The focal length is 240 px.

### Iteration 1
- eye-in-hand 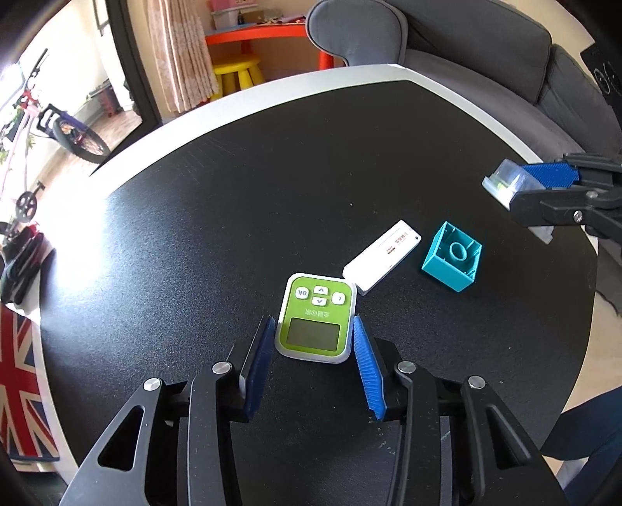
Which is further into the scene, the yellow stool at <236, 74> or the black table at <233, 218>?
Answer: yellow stool
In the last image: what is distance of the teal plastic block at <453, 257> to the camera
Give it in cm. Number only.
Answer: 12.7

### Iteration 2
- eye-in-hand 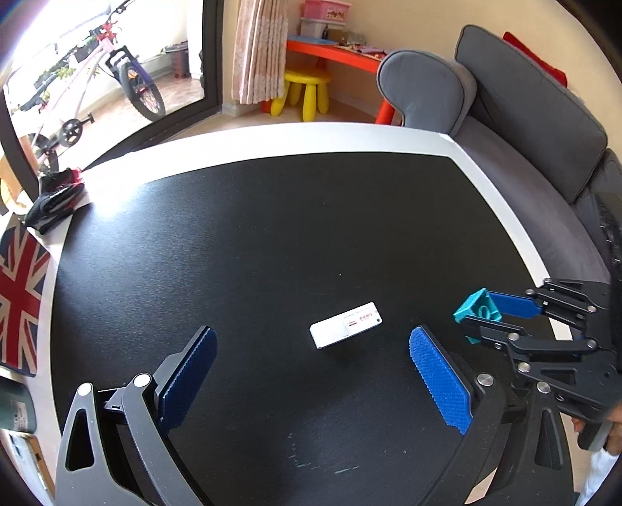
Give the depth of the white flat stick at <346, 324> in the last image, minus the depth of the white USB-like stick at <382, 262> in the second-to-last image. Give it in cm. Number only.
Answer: 4.3
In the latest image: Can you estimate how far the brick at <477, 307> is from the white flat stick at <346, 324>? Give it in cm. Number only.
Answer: 10.7
